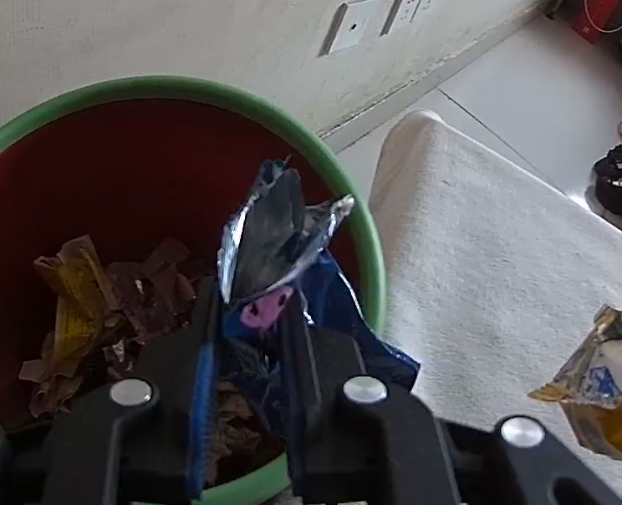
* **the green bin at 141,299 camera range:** 0.370 m
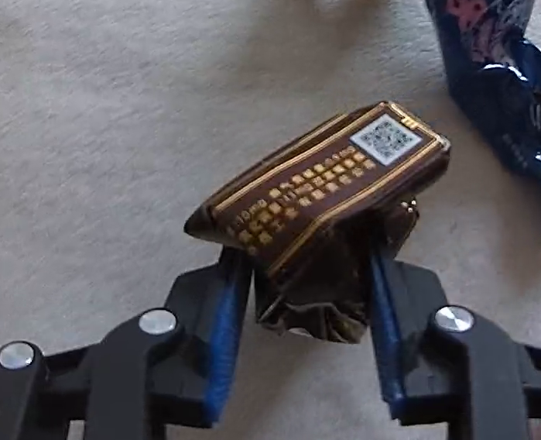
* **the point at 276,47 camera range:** 0.163 m
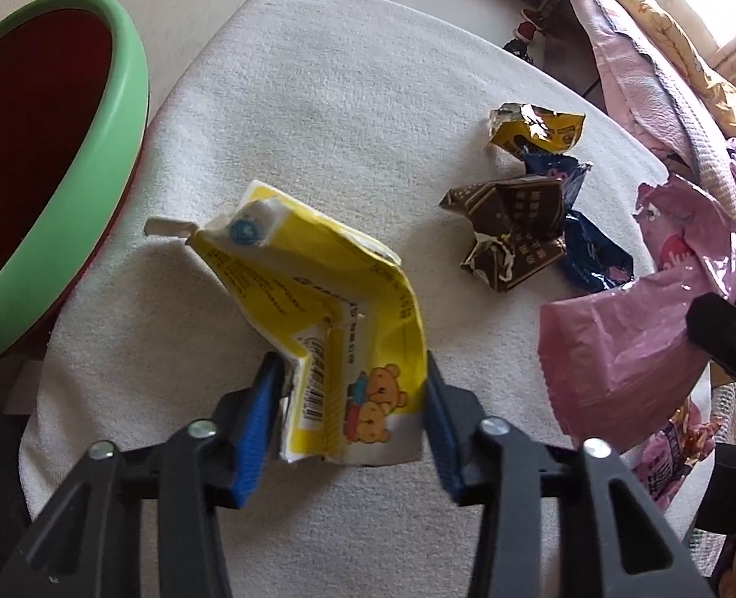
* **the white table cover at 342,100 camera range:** 0.181 m
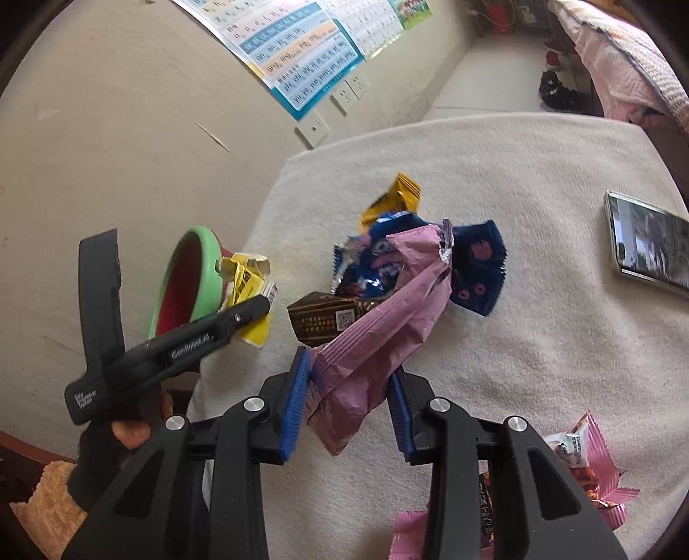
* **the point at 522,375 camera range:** 0.131 m
